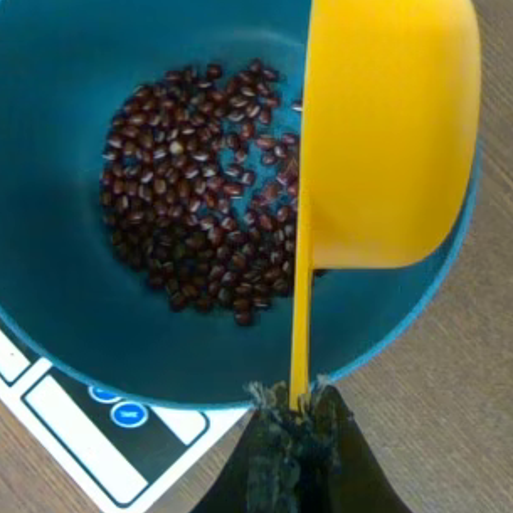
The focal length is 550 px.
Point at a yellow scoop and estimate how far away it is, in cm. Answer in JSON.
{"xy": [391, 83], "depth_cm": 9.7}
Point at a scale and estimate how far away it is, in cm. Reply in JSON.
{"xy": [125, 444], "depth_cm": 23.6}
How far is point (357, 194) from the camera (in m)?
0.100
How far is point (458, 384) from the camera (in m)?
0.266
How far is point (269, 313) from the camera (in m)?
0.223
